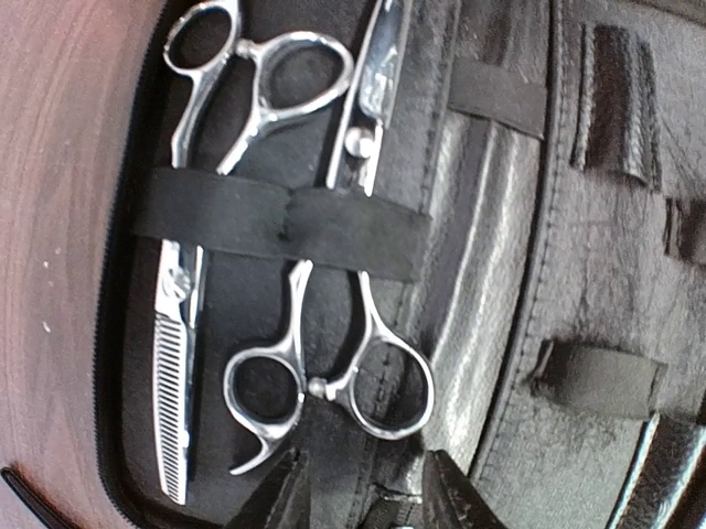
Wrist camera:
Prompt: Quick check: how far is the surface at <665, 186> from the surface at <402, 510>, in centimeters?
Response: about 12.9 cm

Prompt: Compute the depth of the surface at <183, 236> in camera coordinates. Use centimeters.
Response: about 8.4 cm

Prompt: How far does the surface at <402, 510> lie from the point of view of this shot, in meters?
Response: about 0.103 m

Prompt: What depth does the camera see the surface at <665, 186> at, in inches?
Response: about 3.2 in

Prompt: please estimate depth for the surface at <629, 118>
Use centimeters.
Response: about 8.1 cm

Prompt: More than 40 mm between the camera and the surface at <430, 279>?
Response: yes

